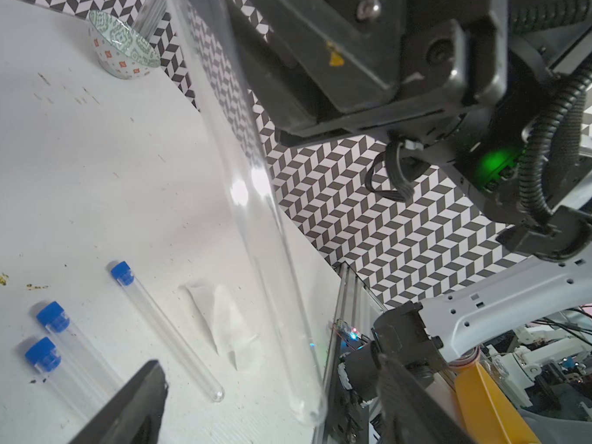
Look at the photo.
- To help a person at the camera spot the blue cap at pixel (51, 315), should I tell them it's right or left of the white tissue? Return JSON.
- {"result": "left"}
- Suppose this picture is shown in a mirrored, selfie-style preview. Does the blue cap at pixel (51, 315) appear on the right or left side of the white tissue? Return JSON.
- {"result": "right"}
- If the blue cap at pixel (51, 315) and the white tissue were towed in a line straight toward the camera, would the blue cap at pixel (51, 315) be in front? Return JSON.
- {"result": "yes"}
